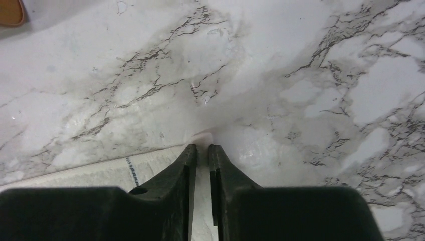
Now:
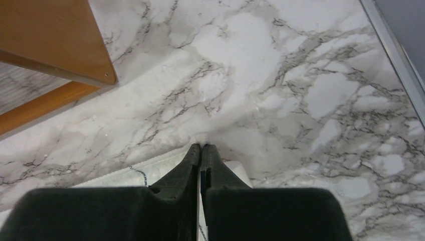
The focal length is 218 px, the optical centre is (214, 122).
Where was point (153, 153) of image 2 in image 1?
[100, 155]
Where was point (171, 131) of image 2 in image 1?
[131, 122]
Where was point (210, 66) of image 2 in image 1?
[207, 15]
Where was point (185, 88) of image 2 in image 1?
[160, 51]
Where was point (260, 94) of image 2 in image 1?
[285, 76]
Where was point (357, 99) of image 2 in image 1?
[423, 103]
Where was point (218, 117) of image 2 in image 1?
[211, 107]
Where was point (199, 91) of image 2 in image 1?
[184, 59]
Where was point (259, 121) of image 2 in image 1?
[276, 120]
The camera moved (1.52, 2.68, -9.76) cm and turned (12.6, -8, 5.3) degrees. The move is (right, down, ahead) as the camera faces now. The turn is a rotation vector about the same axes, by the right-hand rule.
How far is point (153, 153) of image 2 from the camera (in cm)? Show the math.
Match in image 1: (100, 155)
Lens distortion: small
Corrected for the turn = (100, 155) rotated by (-12.6, 8, -5.3) degrees = (136, 212)
Disparity in y = 212 - 153 = 59 px
Pixels from centre = 212 - 122 = 90 px
Depth = (focal length * move down - pixels from centre * move ahead) / disparity = (218 * 2.68 - 90 * (-9.76)) / 59 = (584.24 - (-878.4)) / 59 = 1462.64 / 59 = 24.8 cm
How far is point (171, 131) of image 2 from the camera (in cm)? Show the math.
Match in image 1: (131, 122)
Lens distortion: small
Corrected for the turn = (131, 122) rotated by (-12.6, 8, -5.3) degrees = (165, 176)
Disparity in y = 176 - 131 = 45 px
Pixels from centre = 176 - 122 = 54 px
Depth = (focal length * move down - pixels from centre * move ahead) / disparity = (218 * 2.68 - 54 * (-9.76)) / 45 = (584.24 - (-527.04)) / 45 = 1111.28 / 45 = 24.7 cm
